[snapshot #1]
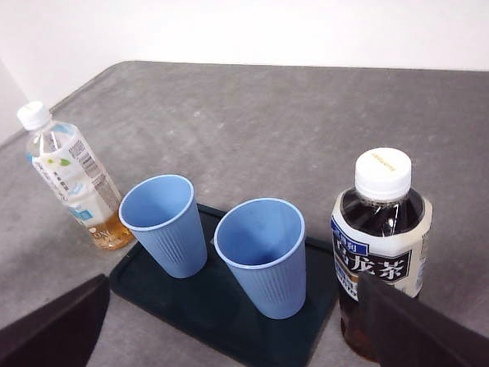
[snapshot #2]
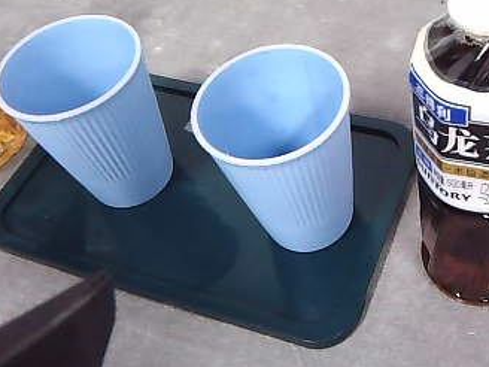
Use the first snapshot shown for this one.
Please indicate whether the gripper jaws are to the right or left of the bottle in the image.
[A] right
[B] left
A

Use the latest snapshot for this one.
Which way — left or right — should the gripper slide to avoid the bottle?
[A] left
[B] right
A

